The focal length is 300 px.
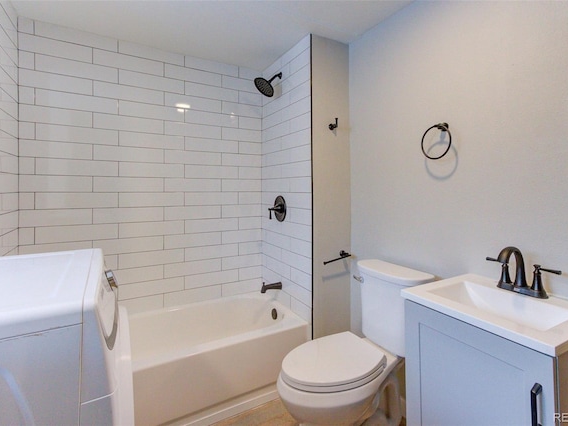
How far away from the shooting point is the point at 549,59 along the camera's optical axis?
1.06 m

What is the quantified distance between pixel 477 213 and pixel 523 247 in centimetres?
22

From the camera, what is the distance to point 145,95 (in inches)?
84.7

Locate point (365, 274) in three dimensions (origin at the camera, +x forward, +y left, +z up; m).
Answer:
(1.63, -0.45, -0.34)

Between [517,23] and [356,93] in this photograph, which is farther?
[356,93]

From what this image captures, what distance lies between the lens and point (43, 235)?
1.90m

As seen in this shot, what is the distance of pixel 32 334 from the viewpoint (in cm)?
55

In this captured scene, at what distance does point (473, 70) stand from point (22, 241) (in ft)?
8.44

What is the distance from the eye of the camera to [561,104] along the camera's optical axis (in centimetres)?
103

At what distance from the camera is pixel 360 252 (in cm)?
199

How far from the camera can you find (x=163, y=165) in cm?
222

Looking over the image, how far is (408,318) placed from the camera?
3.87 feet

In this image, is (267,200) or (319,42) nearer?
(319,42)

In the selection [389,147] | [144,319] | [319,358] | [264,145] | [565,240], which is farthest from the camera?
[264,145]

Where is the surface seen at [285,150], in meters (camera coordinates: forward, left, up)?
(2.20, -0.02, 0.46)

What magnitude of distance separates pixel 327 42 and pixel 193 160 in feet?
4.13

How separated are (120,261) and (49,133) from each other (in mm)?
895

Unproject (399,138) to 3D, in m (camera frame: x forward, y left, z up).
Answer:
(1.68, -0.66, 0.42)

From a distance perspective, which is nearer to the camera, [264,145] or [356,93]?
[356,93]

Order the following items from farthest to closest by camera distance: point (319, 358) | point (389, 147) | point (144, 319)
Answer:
point (144, 319) > point (389, 147) > point (319, 358)

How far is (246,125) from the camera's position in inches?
98.5

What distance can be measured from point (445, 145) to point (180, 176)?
177 cm

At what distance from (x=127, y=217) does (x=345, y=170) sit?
153cm
